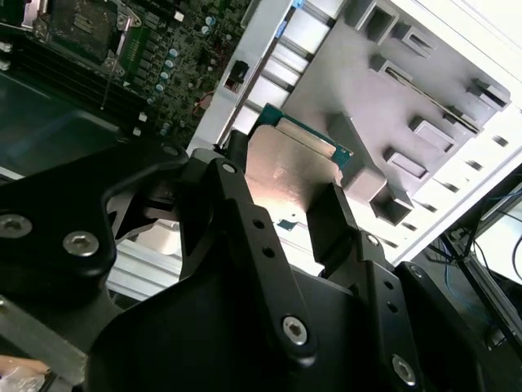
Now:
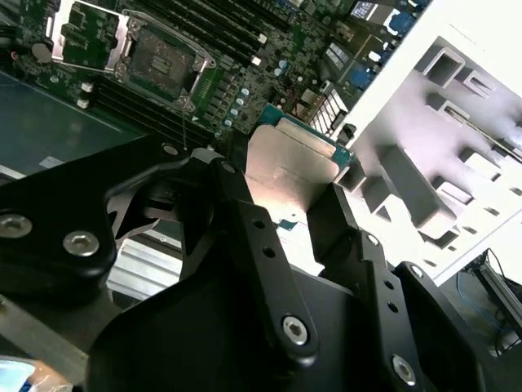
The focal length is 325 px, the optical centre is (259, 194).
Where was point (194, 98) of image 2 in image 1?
[123, 61]
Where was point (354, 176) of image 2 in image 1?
hidden
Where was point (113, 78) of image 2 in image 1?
[35, 38]
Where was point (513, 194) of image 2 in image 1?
[470, 168]
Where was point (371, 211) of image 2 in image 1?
hidden
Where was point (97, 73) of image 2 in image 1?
[17, 31]
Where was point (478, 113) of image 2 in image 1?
[422, 76]
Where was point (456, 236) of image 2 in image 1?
[409, 211]
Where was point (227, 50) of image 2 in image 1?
[152, 7]
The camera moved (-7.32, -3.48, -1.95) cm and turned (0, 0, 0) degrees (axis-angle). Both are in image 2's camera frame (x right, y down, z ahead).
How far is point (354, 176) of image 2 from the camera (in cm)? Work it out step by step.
Match in image 1: hidden, so can't triangulate
Depth by eye ≈ 39.6 cm
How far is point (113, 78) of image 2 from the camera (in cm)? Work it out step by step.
Match in image 1: (35, 38)
Lens distortion: small
With the camera's turn undone = (35, 38) rotated by (0, 0, 0) degrees = (35, 38)
Disparity in x = 35 − 113 = -78 px
Pixels from centre = 35 − 259 = -224 px
Depth = (focal length × move right − pixels from centre × move ahead) / disparity = (325 × (-7.32) − (-224) × (-1.95)) / (-78) = (-2379 − 436.8) / (-78) = -2815.8 / (-78) = 36.1 cm
